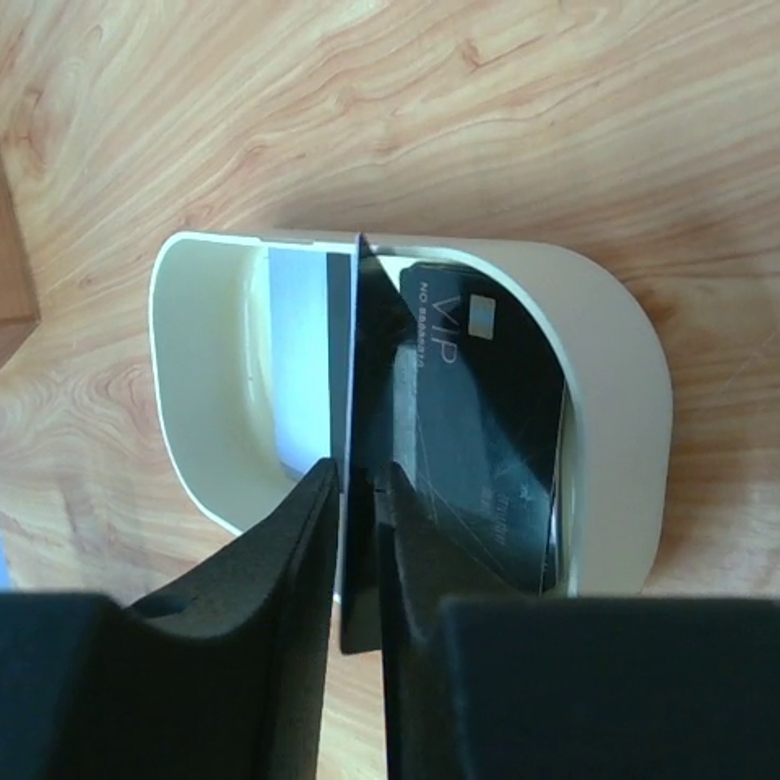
Which of the pale card at 294,348 or the black VIP card at 486,429 would a right-to-left scan of the image pass over first? -> the black VIP card
Which direction should the pale card at 294,348 be nudged, right or left, to bring it sideways toward the black VIP card at 486,429 in the picture? -> right
